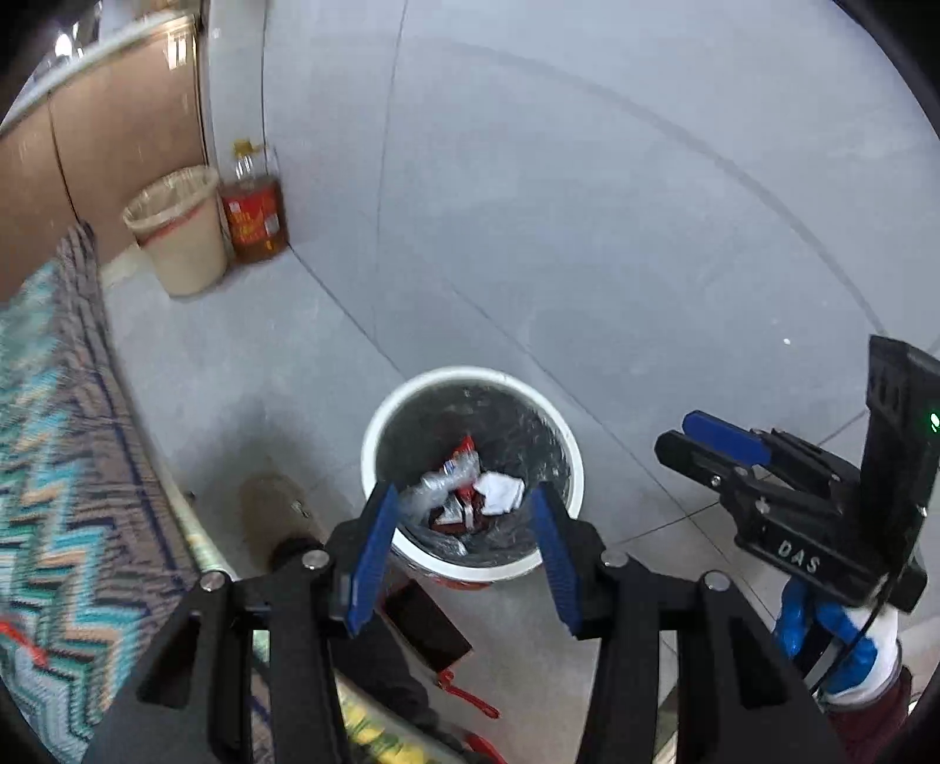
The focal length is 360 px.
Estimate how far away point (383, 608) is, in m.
0.499
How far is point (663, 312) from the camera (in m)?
0.274
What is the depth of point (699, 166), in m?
0.178
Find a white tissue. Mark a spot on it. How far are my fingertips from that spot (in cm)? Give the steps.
Where the fingertips would meet: pixel (463, 489), depth ≈ 13.1 cm
White tissue: pixel (500, 491), depth ≈ 51.9 cm
Ahead = object depth − fingertip depth = 51.9 − 13.1 = 38.8 cm
Right of the fingertips ≈ 5.3 cm
Down from the fingertips ≈ 10.7 cm
Total distance = √(ahead² + right² + down²) = √(38.8² + 5.3² + 10.7²) = 40.6 cm
